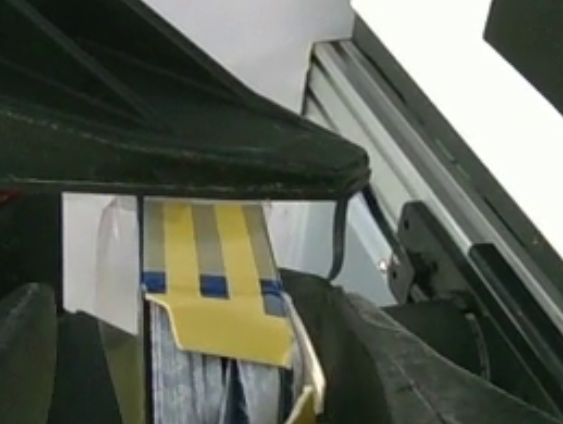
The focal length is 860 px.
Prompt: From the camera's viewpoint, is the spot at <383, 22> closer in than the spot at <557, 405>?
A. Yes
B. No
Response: B

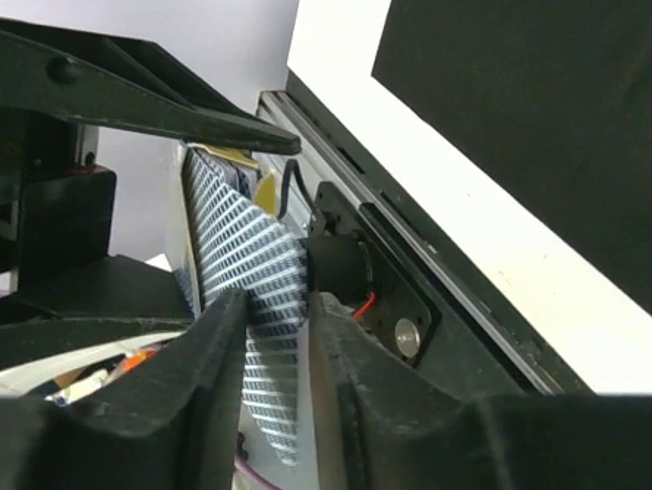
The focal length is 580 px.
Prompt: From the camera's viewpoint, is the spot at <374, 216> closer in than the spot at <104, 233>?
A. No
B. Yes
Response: A

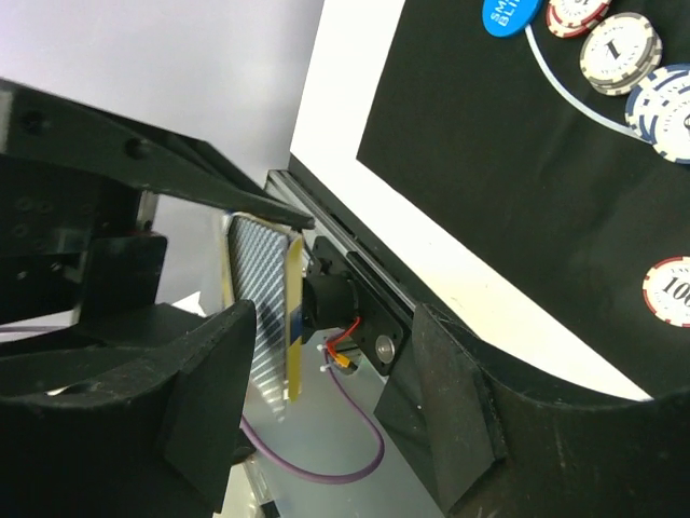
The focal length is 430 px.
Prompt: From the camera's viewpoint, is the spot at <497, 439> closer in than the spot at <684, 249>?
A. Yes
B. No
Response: A

